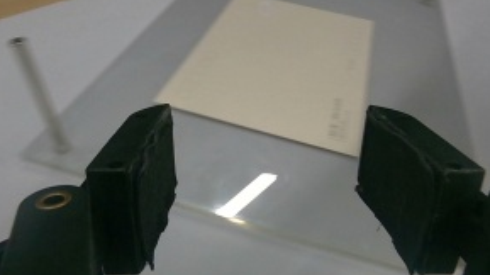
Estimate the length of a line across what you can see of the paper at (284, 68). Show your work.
Real size ≈ 13.3 cm
Edge pixels: (195, 46), (365, 89)
Apparent size = √((365 − 195)² + (89 − 46)²) = 175 px
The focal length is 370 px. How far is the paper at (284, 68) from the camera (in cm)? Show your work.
Depth = focal length × real size ÷ apparent size = 370 × 13.3 ÷ 175 = 28.1 cm
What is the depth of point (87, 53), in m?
0.27
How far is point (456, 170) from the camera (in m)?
0.06
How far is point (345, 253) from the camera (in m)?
0.18
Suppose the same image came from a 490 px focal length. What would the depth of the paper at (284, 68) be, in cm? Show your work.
Depth = focal length × real size ÷ apparent size = 490 × 13.3 ÷ 175 = 37.2 cm
